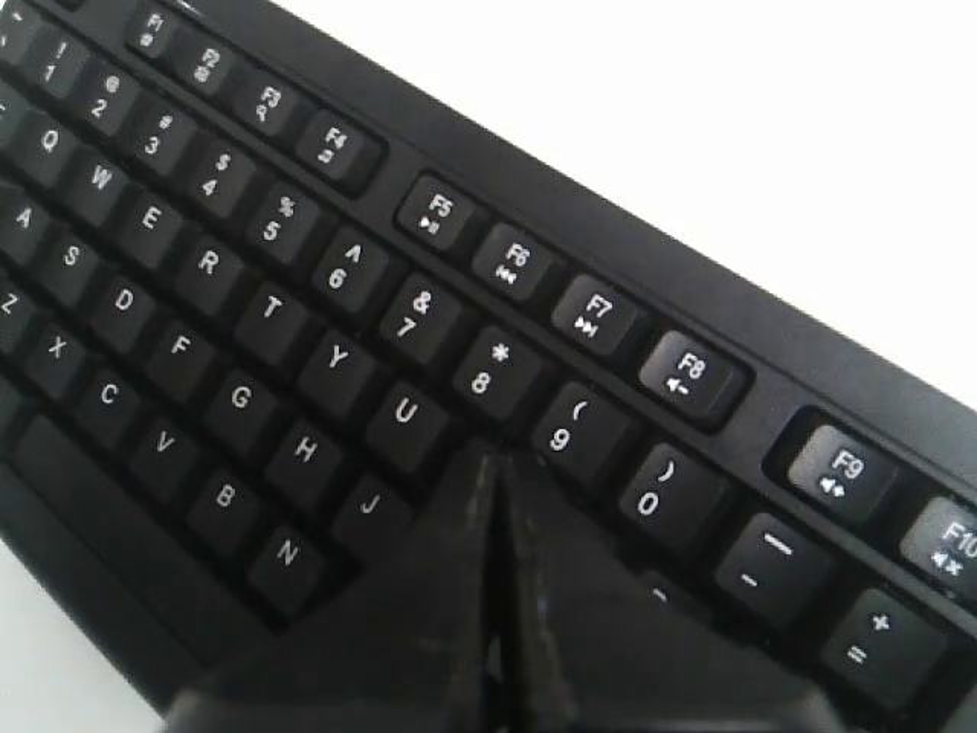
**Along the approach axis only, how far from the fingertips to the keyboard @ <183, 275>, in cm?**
Approximately 6.1 cm.

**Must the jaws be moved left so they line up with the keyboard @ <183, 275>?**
Yes.

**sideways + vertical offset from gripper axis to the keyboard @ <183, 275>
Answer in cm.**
6.8 cm left, then 2.8 cm up.

